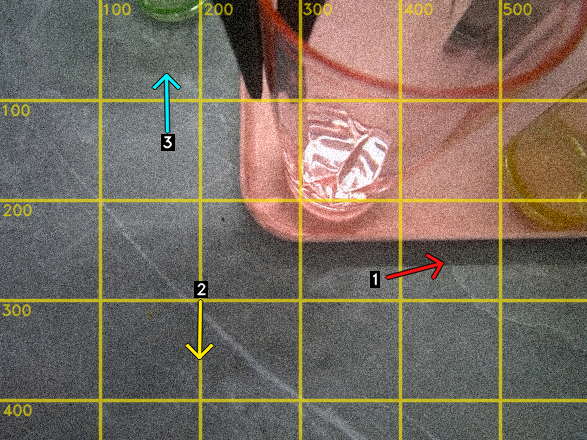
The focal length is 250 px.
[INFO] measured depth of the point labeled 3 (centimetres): 17
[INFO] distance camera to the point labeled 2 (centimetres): 13
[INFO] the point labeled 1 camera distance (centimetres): 15
